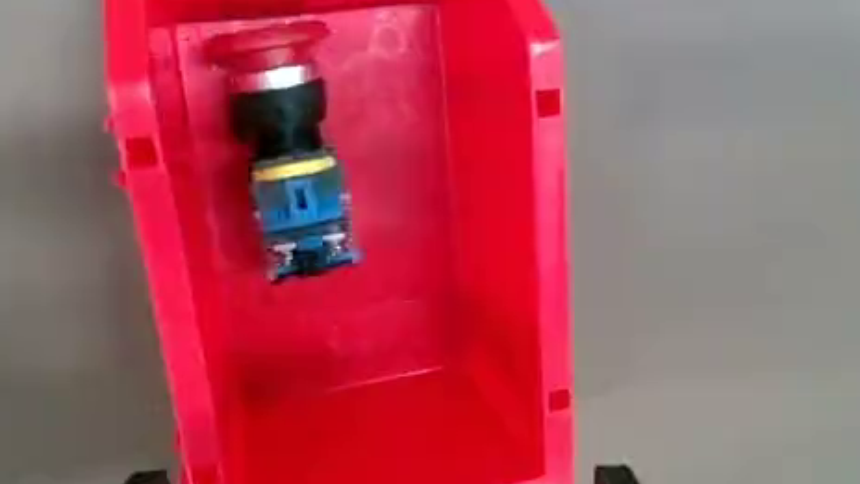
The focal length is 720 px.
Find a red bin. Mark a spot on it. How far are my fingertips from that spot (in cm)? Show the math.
Where the fingertips would meet: at (389, 473), depth ~ 15.6 cm
Red bin: at (508, 236), depth ~ 21.5 cm
Forward = object depth - fingertip depth = 21.5 - 15.6 = 5.9 cm
Right of the fingertips ~ 3.2 cm
Down from the fingertips ~ -5.0 cm
Straight-line distance = sqrt(forward**2 + right**2 + down**2) = sqrt(5.9**2 + 3.2**2 + (-5.0)**2) = 8.4 cm
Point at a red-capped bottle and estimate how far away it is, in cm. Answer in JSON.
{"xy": [288, 169], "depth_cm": 21.9}
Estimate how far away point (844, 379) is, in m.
0.339
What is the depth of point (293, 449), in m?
0.239
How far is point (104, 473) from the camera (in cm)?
26.3
